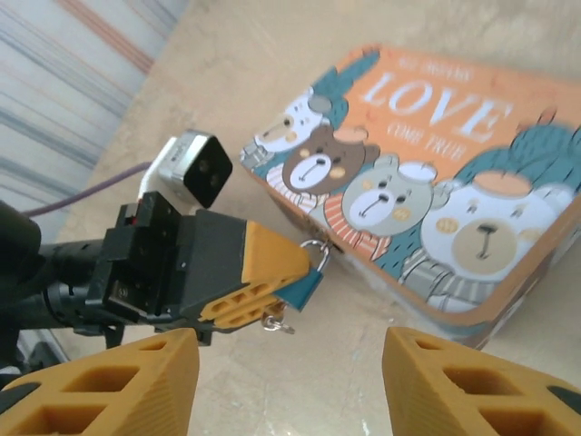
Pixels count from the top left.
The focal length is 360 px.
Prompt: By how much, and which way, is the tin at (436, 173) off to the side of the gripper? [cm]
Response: 7.2 centimetres right.

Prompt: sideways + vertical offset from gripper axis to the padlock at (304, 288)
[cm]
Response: 0.5 centimetres right / 4.2 centimetres down.

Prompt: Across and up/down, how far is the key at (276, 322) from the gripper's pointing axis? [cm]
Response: 0.9 centimetres left / 5.8 centimetres down.

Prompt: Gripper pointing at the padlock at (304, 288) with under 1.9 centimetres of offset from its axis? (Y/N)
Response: N.

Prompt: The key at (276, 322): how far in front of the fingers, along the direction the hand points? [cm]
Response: About 7.4 centimetres.

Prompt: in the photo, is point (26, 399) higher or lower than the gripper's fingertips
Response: Lower.

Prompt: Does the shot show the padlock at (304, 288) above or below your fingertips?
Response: Above.

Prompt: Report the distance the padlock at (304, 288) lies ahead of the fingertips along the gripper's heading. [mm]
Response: About 82 millimetres.

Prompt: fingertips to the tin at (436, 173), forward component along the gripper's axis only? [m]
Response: About 0.104 metres.

